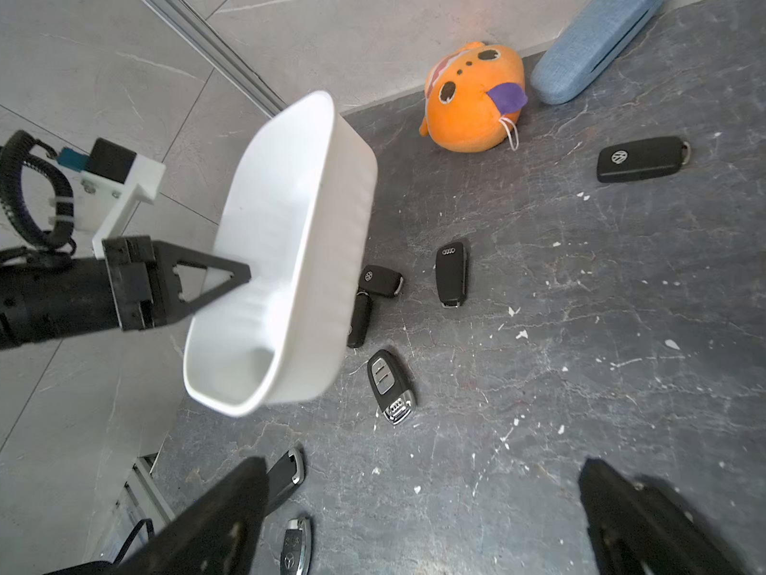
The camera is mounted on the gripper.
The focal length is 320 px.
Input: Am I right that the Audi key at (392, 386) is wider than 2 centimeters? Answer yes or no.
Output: Yes.
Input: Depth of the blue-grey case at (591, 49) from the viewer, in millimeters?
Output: 336 millimeters.
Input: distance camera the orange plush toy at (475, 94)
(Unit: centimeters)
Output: 33.1 centimeters.
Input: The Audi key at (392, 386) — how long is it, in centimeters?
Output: 7.7 centimeters.
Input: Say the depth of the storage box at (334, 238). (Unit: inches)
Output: 9.5 inches.
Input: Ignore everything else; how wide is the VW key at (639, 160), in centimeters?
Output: 3.5 centimeters.
